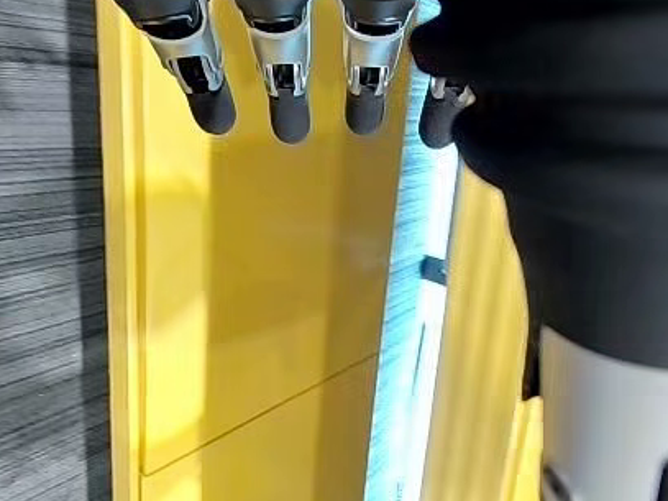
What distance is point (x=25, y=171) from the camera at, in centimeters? 58.3 centimeters
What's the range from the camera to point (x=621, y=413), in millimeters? 68 millimeters
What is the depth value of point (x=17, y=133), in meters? 0.570 meters
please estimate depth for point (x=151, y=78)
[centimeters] 47.0 centimeters
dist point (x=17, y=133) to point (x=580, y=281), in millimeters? 653 millimeters
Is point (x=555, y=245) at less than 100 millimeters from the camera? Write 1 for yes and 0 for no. 1
